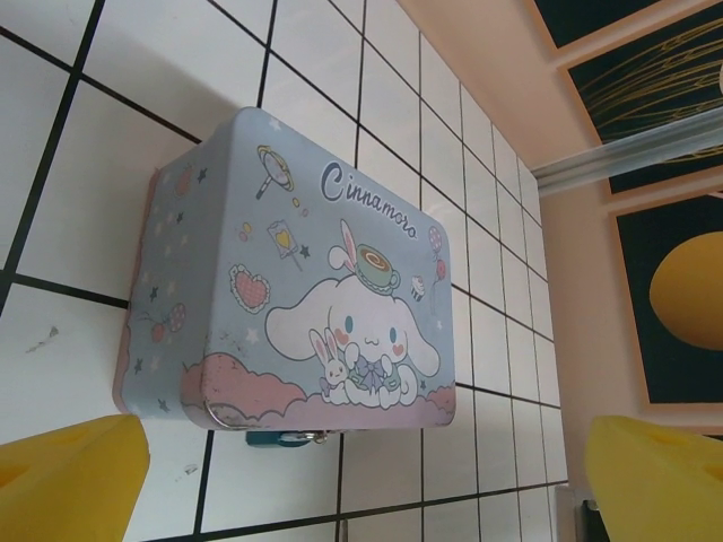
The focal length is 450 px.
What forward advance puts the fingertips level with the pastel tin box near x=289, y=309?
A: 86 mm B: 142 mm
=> A
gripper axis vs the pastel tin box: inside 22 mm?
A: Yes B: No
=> B
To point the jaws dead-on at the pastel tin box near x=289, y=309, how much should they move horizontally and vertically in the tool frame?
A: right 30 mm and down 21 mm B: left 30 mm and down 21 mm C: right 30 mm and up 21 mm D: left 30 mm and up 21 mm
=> B
